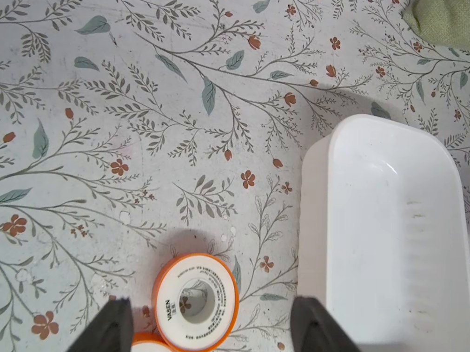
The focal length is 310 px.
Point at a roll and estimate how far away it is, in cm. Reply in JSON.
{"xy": [196, 290], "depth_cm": 26.7}
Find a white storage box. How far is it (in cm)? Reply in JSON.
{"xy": [386, 267], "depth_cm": 33.5}
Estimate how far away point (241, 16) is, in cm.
35.5
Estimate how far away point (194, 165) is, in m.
0.301
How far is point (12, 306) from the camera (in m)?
0.233
